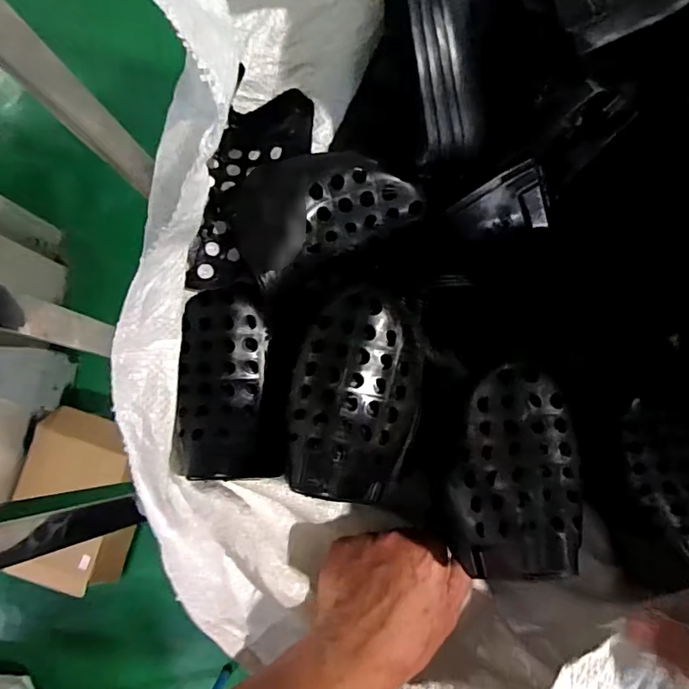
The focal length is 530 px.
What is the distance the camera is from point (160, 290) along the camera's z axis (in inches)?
12.10

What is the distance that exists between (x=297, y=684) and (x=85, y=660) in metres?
1.454

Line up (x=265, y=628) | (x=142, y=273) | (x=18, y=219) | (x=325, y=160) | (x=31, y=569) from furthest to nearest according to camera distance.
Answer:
(x=18, y=219), (x=31, y=569), (x=265, y=628), (x=325, y=160), (x=142, y=273)

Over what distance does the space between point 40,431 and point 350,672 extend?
137.3 cm

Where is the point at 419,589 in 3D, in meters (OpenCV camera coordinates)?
(0.048, 0.157, 0.334)

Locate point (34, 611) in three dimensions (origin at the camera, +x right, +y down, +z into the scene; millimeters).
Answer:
(-798, 691, 1367)

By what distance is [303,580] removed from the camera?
1.190 feet

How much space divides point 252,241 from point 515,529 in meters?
0.231

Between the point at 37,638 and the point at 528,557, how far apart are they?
157.4 centimetres

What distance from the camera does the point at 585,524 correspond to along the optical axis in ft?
1.328

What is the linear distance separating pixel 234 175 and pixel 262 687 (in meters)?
0.322

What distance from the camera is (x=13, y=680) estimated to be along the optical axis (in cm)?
122.8

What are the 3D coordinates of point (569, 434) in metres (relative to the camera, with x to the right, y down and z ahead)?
(0.131, 0.053, 0.307)

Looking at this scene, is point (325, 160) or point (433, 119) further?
point (325, 160)

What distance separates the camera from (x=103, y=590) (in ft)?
4.506

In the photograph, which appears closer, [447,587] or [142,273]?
[142,273]

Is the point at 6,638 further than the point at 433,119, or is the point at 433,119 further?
the point at 6,638

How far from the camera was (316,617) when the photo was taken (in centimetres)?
34.6

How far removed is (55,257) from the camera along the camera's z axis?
5.218 feet

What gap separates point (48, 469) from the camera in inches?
57.85

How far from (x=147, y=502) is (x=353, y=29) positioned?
0.318 metres

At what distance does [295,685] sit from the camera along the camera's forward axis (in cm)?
31.0

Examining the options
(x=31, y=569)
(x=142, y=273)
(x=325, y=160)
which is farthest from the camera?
(x=31, y=569)
